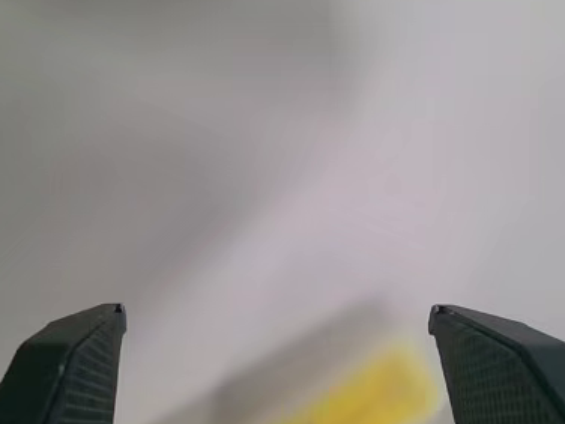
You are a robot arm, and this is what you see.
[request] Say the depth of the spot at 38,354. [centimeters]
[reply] 6.9 centimeters from the camera.
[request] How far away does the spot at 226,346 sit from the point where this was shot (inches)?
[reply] Maybe 5.8 inches.
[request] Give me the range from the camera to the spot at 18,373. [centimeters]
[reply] The depth is 6.6 centimeters.
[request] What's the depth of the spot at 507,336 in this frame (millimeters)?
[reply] 80 millimeters or so.
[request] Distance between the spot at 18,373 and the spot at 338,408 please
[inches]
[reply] Looks like 3.8 inches.
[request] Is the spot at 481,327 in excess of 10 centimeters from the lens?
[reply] no
